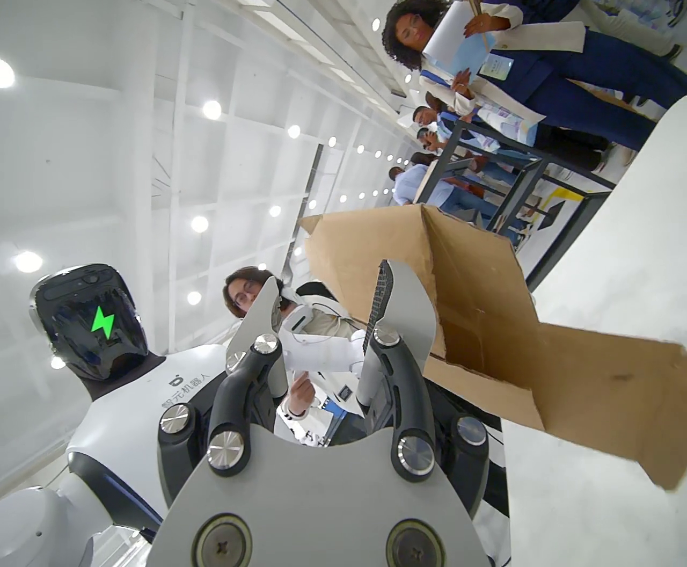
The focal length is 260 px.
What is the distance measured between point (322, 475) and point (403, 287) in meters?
0.069

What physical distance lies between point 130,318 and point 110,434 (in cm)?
23.7

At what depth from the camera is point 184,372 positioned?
16.55 inches

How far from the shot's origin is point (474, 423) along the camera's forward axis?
0.071m

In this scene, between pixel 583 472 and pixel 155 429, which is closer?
pixel 583 472

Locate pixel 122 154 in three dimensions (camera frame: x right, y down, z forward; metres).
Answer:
(-2.221, -1.266, 2.635)

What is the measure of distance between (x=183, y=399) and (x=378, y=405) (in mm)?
400

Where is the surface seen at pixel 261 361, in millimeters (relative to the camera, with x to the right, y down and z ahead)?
(-23, 29, 84)

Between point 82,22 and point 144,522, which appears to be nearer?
point 144,522

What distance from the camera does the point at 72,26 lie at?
1.809 metres

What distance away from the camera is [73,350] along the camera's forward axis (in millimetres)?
424

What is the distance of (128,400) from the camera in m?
0.374

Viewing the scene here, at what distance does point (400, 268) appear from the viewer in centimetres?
11.0

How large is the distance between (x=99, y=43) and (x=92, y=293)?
3.037 metres

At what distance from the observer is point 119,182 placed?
9.069 ft

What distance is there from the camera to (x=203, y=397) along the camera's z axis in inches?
3.09

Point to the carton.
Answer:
(472, 302)
